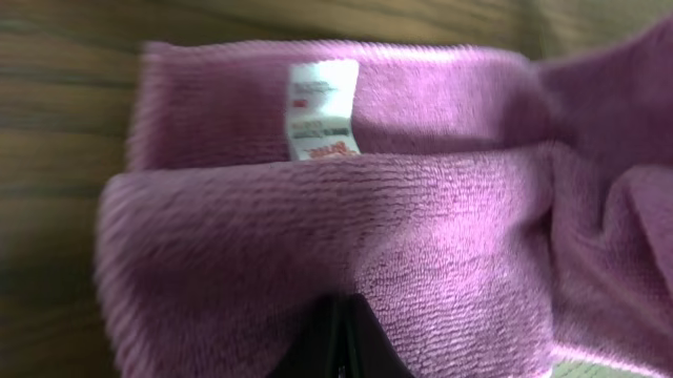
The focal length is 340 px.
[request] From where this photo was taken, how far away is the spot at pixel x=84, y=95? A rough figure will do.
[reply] roughly 3 in
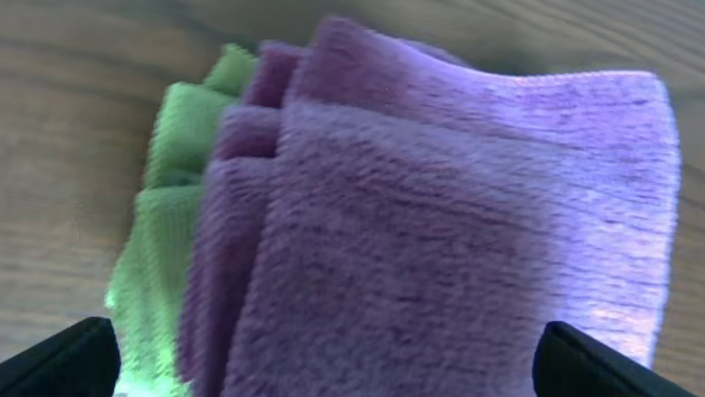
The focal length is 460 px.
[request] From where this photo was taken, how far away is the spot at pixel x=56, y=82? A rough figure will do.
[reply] roughly 7 in
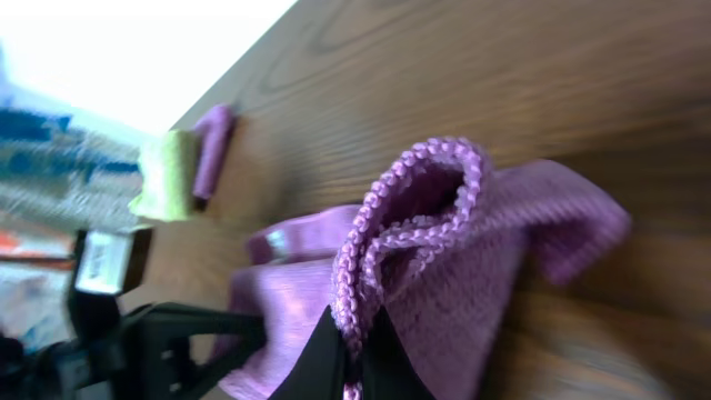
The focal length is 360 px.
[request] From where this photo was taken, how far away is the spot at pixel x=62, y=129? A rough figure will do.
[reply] roughly 38 in
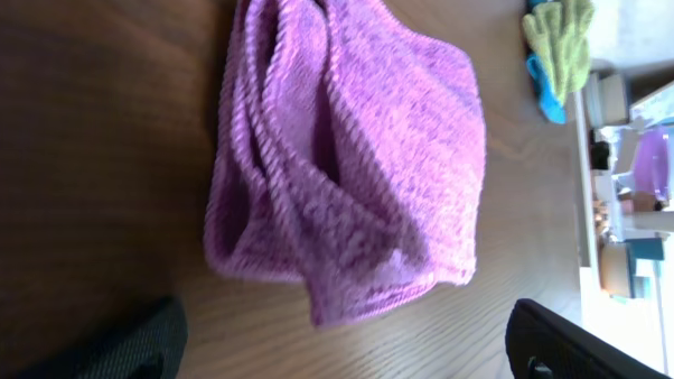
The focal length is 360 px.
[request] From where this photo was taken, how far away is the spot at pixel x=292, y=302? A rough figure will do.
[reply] roughly 5 in
